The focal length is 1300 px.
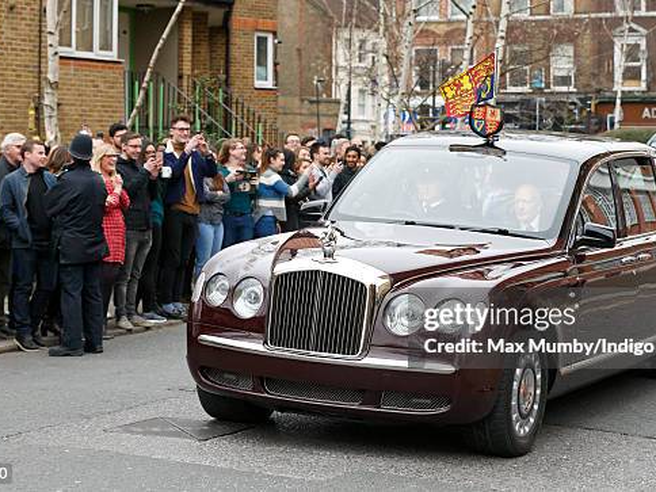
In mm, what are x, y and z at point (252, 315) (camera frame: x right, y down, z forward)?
(-439, 403, 7568)

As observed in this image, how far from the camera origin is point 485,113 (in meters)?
9.98

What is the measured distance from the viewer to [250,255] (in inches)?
314

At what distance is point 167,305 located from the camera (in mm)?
14062

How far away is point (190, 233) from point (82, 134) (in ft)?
9.76

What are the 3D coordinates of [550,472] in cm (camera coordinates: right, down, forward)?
(124, 126, 723)

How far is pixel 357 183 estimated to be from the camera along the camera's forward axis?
9.23 m

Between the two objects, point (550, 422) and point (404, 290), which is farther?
point (550, 422)

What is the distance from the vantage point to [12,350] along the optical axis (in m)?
11.8

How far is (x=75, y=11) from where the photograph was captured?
69.2ft

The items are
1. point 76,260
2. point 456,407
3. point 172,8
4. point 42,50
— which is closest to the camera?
point 456,407

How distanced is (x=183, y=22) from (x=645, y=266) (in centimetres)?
1738

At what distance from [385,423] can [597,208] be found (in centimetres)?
225

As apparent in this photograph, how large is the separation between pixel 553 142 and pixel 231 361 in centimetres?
298

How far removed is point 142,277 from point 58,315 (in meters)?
1.41

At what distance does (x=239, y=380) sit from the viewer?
765 centimetres

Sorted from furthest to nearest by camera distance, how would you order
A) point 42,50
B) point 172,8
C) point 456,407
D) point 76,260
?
1. point 172,8
2. point 42,50
3. point 76,260
4. point 456,407

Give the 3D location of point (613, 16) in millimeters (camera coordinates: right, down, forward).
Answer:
(11618, -9327, 52796)

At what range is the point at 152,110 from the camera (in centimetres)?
2425

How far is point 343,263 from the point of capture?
7.43m

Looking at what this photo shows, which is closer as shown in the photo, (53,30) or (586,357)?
(586,357)

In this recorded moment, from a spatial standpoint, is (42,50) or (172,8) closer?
(42,50)

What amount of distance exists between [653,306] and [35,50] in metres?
13.1
